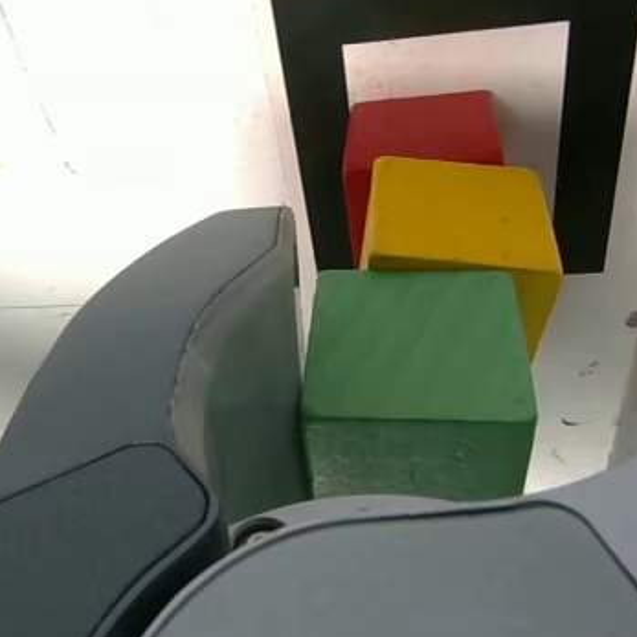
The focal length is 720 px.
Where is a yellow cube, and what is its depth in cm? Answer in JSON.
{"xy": [463, 219], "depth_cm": 15.6}
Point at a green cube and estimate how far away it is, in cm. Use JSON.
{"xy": [417, 371], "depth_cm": 12.4}
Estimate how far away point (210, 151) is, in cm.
22.7
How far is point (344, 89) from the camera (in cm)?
20.9
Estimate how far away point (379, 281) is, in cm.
14.3
